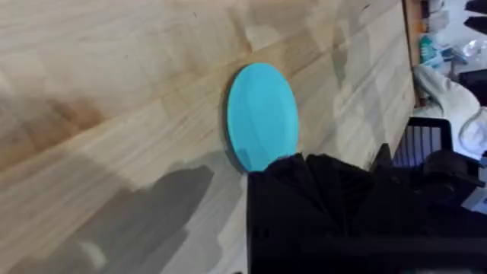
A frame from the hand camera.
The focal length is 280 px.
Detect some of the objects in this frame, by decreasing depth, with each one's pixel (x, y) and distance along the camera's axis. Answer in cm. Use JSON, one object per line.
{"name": "white cloth", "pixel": [451, 101], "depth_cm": 149.6}
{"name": "turquoise oval plate", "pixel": [262, 116], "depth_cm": 28.0}

